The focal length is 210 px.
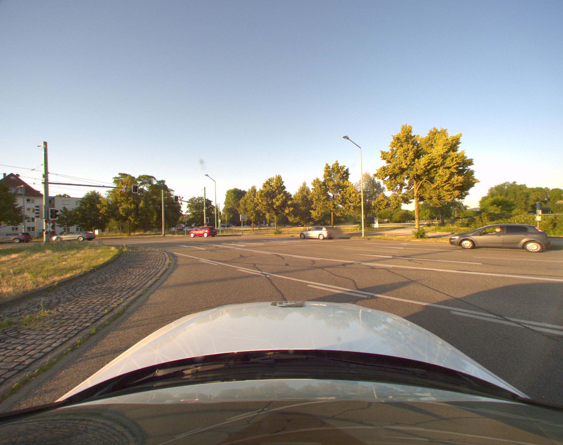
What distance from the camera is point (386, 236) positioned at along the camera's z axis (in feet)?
73.1

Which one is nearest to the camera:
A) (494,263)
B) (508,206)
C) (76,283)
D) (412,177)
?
(76,283)

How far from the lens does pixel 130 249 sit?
1381 cm

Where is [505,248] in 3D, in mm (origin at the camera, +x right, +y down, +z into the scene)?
(12998, 1575, 12429)

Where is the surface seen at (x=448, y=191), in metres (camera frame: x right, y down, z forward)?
(15.15, -2.71, 19.60)

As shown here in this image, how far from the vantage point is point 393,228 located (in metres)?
35.9

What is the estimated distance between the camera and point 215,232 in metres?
32.0

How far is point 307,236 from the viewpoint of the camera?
22.8 m

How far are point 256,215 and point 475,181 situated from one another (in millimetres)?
35168

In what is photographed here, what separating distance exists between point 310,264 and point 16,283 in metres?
7.99

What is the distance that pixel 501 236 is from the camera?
11.7m

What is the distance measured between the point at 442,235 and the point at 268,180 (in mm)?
24167

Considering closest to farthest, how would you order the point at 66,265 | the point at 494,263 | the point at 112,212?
the point at 66,265, the point at 494,263, the point at 112,212

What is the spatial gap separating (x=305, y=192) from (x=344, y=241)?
22.5 meters

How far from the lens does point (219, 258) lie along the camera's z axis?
31.6ft

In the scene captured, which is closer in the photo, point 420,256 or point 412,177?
point 420,256

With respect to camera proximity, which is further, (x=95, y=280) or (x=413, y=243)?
(x=413, y=243)

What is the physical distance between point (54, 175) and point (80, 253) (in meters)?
12.9

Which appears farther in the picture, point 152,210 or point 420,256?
point 152,210

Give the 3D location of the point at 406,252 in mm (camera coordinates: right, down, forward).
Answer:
(6367, 1610, 11049)

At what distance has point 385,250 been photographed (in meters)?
12.0

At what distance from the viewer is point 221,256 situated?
10436 mm

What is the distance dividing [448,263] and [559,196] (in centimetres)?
10110
